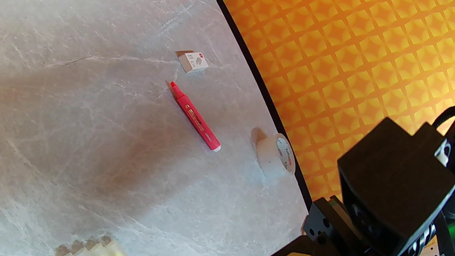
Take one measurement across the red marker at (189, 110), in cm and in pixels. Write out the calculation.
Real size ≈ 12.3 cm
Opposite edges: (169, 82), (218, 150)
Apparent size = √((218 − 169)² + (150 − 82)²) = 84 px
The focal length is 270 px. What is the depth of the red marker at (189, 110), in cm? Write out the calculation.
Distance = focal length × real size / apparent size = 270 × 12.3 / 84 = 39.5 cm
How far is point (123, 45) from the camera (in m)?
0.321
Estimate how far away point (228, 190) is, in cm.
40.9
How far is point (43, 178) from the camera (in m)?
0.193
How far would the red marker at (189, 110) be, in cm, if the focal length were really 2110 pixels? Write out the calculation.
Distance = focal length × real size / apparent size = 2110 × 12.3 / 84 = 309.0 cm
